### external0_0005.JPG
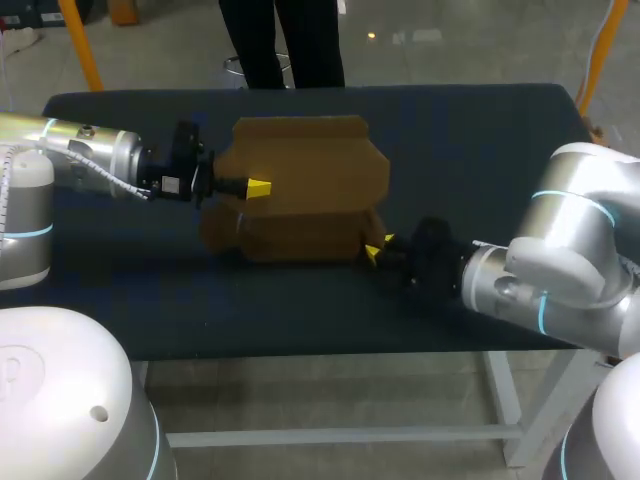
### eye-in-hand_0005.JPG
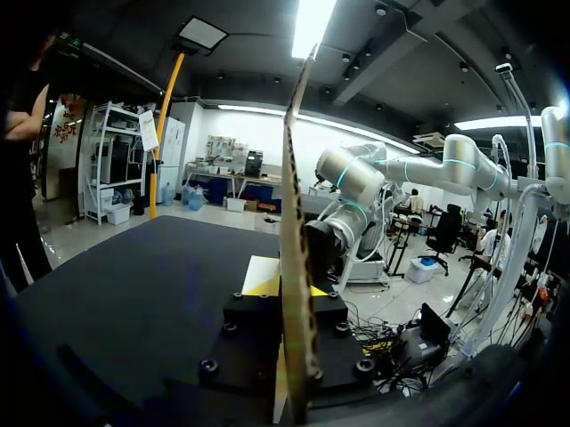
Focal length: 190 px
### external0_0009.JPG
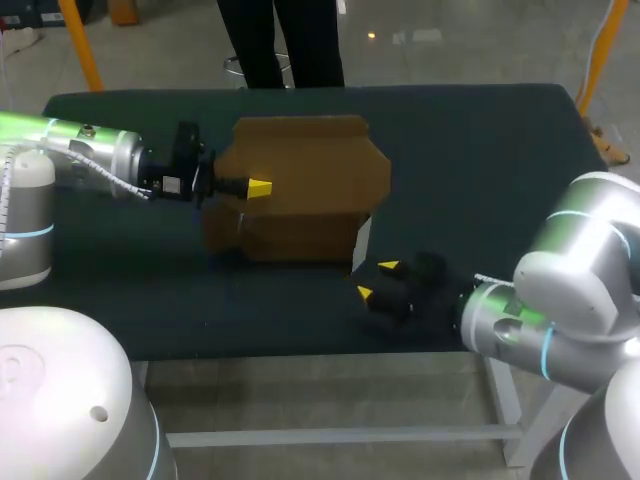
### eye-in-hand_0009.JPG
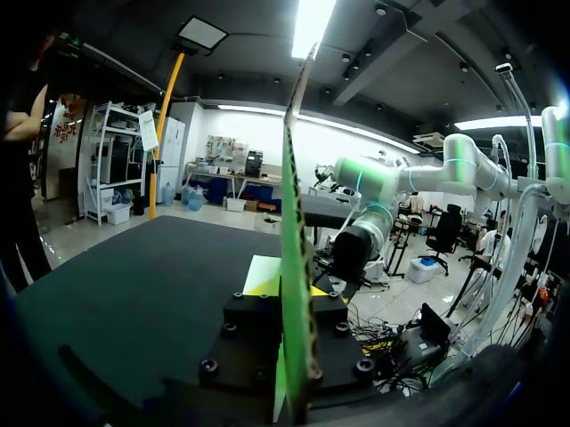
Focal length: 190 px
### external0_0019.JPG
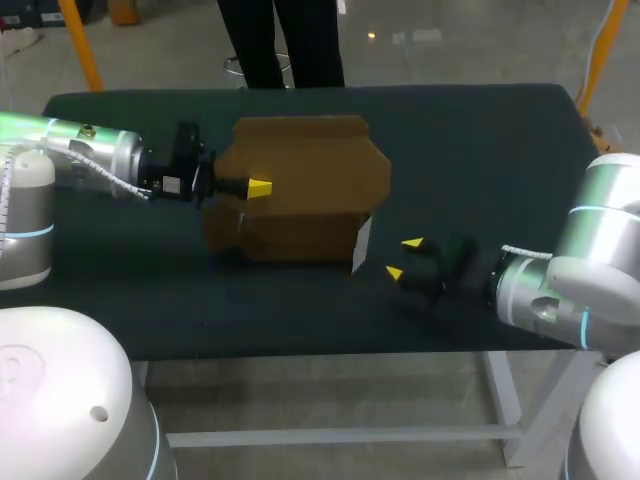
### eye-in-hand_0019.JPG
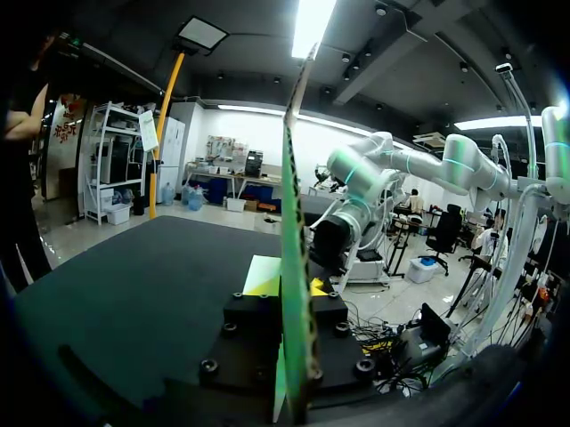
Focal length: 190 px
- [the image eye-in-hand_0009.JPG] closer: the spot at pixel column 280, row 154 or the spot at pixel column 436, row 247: the spot at pixel column 436, row 247
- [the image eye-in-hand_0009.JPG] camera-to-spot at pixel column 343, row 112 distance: 4.29 m
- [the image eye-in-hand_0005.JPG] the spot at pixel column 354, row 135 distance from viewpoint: 4.80 m
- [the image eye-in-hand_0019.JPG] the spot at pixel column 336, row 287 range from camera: 1.64 m
